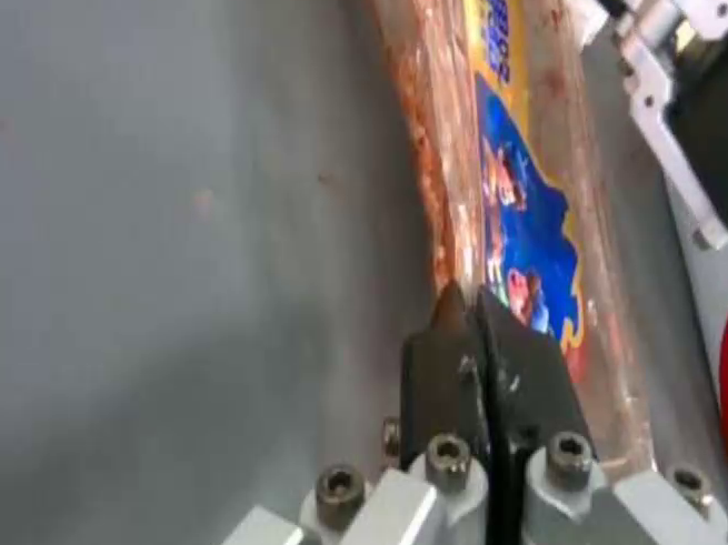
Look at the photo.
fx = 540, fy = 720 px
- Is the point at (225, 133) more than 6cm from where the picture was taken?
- yep
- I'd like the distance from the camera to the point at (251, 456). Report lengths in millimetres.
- 111mm
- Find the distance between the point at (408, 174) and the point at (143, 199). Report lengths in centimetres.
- 8cm
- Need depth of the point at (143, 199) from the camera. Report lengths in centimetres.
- 11cm
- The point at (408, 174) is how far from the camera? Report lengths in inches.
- 7in
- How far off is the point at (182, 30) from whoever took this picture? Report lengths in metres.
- 0.13m
